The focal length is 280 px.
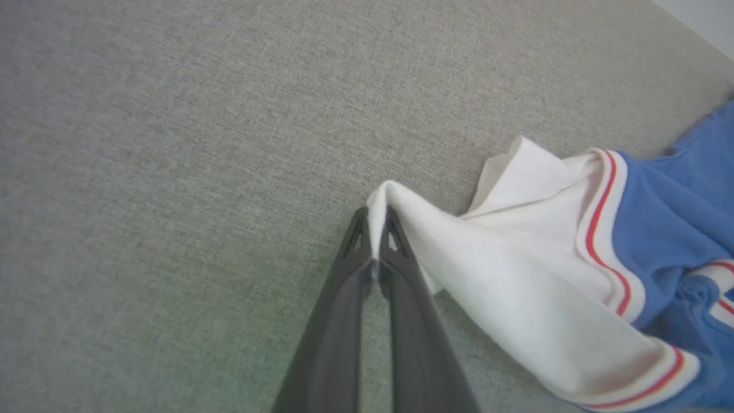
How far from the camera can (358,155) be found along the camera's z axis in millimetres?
123

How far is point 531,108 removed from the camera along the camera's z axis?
14.9 centimetres

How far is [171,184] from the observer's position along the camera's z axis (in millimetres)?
103

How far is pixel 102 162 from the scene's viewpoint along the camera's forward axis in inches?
3.92

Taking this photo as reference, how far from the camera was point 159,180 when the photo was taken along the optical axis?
0.103 metres

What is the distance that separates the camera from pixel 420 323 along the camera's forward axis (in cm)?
6.3

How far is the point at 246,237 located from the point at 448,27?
15.1 centimetres

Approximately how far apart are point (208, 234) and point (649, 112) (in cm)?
26.2

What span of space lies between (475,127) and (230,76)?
116 mm

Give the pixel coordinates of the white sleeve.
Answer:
(515, 258)

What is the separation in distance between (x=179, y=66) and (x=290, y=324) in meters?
0.115

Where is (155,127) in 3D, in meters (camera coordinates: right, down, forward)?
(-0.083, -0.027, 0.107)

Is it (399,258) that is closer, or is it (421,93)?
(399,258)

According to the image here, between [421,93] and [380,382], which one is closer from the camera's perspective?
[380,382]

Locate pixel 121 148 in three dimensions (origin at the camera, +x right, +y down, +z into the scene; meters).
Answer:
(-0.092, -0.018, 0.102)

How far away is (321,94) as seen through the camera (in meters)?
0.126

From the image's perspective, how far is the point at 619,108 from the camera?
16.6cm

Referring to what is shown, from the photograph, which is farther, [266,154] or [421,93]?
[421,93]
